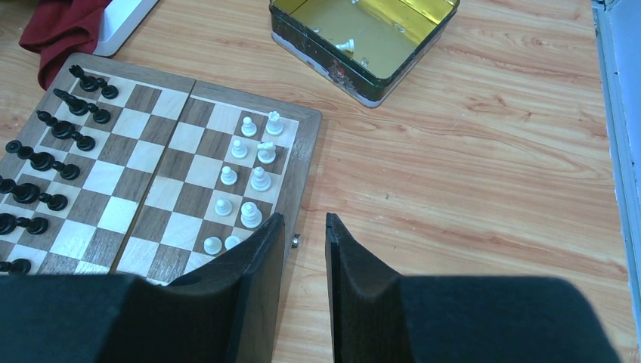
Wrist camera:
Q1. Estimate the true distance between the spot at (82, 140) and the spot at (55, 103).
A) 3.6 cm
B) 6.1 cm
A1. B

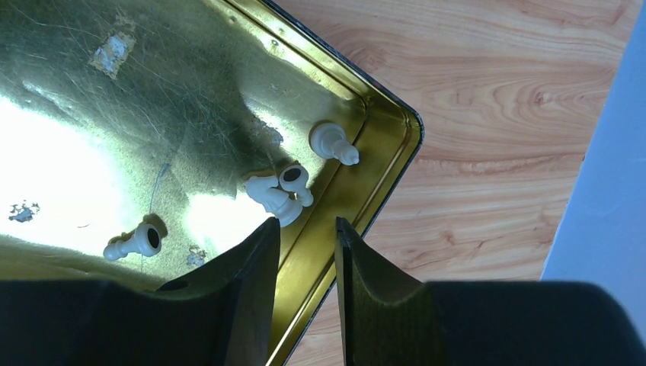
Q2. Estimate the true distance between the spot at (263, 81) and the spot at (145, 154).
A) 6.5 cm
B) 3.0 cm
A2. A

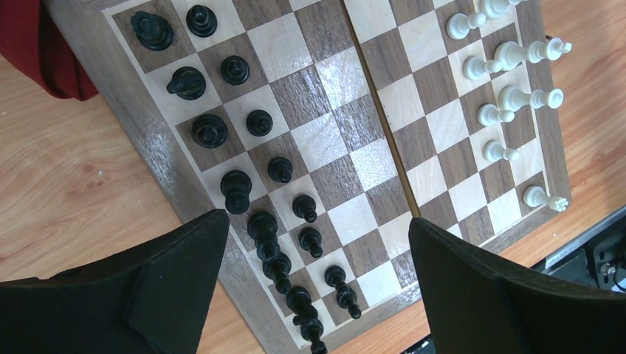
Q3. Estimate the true distance between the spot at (304, 167) and the spot at (114, 88).
A) 11.5 cm
B) 7.0 cm
C) 4.3 cm
A3. A

